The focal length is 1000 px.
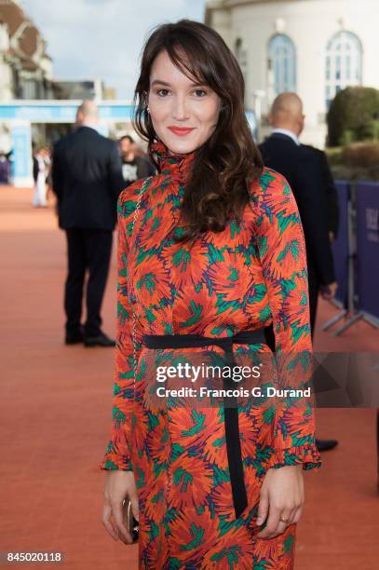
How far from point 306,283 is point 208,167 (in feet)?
1.15

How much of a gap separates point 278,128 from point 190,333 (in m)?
3.76

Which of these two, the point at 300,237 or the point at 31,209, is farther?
the point at 31,209

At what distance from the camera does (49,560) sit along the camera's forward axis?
4328mm

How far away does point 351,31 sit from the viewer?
68000mm

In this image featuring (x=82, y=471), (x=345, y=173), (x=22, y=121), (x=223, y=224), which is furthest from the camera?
(x=22, y=121)

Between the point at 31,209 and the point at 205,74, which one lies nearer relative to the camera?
the point at 205,74

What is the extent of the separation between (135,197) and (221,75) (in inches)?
14.1

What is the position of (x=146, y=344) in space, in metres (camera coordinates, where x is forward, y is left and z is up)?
(2.29, 0.10, -0.14)

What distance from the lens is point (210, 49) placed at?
2.27 m

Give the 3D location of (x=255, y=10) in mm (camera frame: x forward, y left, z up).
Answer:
(70250, -4645, 19267)

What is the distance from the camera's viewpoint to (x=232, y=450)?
2176mm

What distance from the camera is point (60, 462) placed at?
570 cm

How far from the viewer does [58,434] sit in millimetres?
6281

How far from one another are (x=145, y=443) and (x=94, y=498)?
295 centimetres

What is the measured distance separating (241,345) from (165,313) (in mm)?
184

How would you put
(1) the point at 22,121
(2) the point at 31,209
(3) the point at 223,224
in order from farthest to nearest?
1. (1) the point at 22,121
2. (2) the point at 31,209
3. (3) the point at 223,224

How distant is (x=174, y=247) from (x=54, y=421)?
454 centimetres

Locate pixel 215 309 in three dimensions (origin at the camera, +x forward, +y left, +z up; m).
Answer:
(2.20, -0.06, -0.05)

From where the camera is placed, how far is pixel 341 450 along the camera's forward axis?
590cm

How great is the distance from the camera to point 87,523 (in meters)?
4.75

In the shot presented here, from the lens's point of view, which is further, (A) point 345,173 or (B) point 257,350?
(A) point 345,173

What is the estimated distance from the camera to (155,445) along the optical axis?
2248 millimetres
